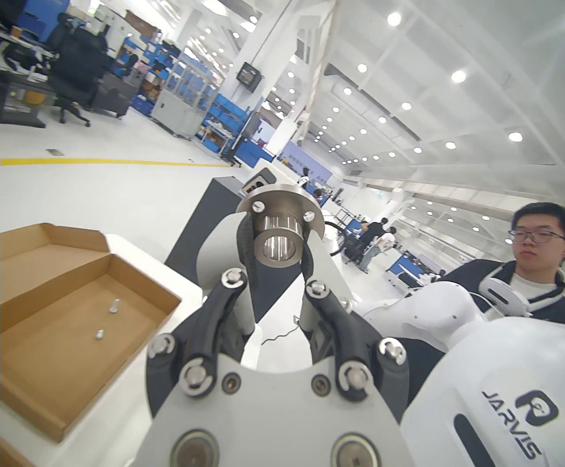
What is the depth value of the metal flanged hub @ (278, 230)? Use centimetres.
12
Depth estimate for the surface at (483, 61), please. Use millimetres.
3048
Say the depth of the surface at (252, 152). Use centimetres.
614
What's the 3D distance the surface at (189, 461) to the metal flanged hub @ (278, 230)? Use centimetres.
10
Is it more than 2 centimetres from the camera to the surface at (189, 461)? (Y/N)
Y
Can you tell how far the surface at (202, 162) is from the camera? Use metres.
4.90
